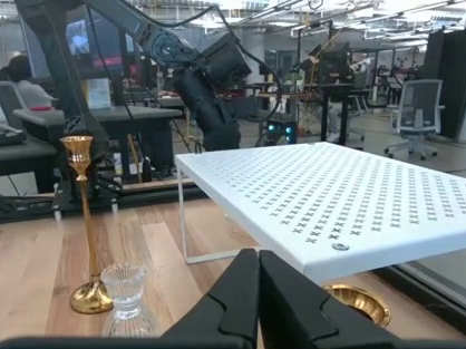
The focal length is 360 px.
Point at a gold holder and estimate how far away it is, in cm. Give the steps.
Position in the image: (90, 301)
Edge pixels: (81, 136), (91, 312)
Size in pixels = √((91 - 81)² + (312 - 136)²) = 176 px
Physical size ≈ 19.4 cm
Distance = focal length × physical size / size in pixels = 360 × 19.4 / 176 = 39.7 cm
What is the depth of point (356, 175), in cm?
35.4
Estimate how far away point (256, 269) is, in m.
0.087
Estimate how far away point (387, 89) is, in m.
4.741
